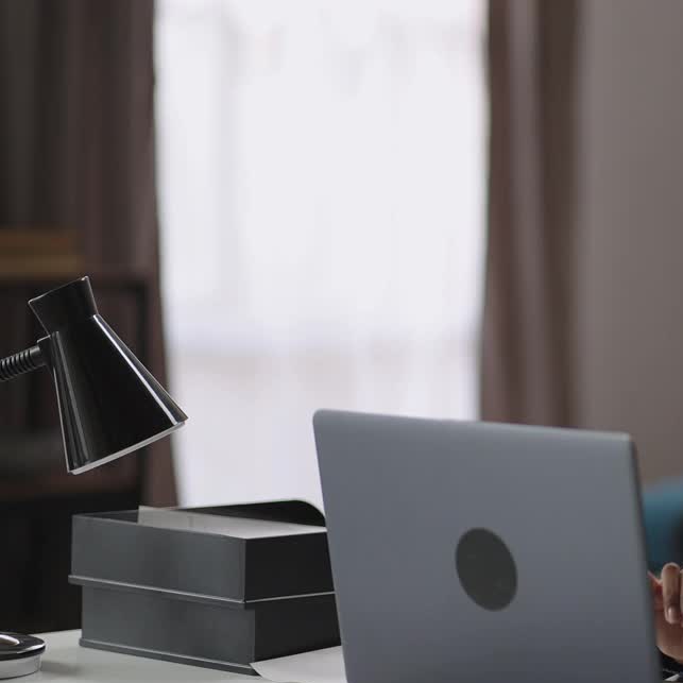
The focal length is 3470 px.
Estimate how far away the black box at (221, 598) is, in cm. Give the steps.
Edges: (69, 581), (331, 569)
Actual span ≈ 25.0 cm
Span in pixels = √((331 - 69)² + (581 - 569)²) = 262 px
Depth = focal length × actual span / span in pixels = 3470 × 25.0 / 262 = 331.1 cm
